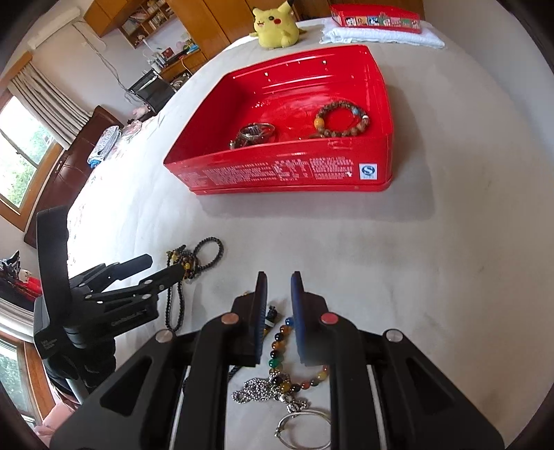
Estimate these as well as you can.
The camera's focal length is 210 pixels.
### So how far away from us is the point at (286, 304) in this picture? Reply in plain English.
From the lens, the point at (286, 304) is about 6.7 inches away.

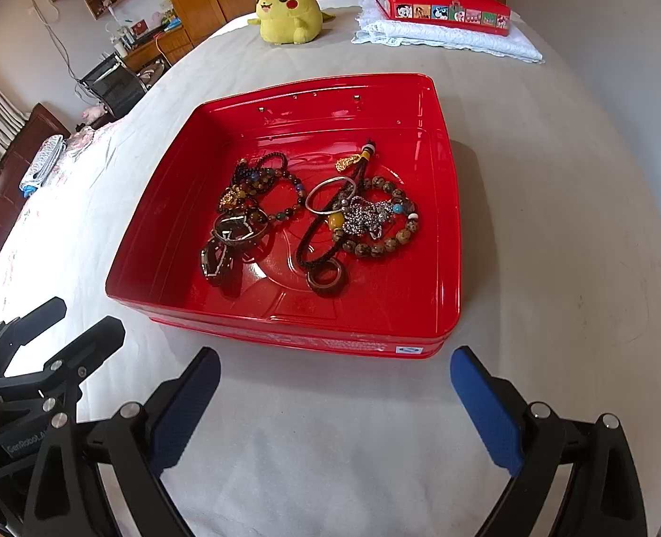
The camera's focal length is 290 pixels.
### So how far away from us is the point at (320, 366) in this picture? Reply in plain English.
From the lens, the point at (320, 366) is about 7.6 inches away.

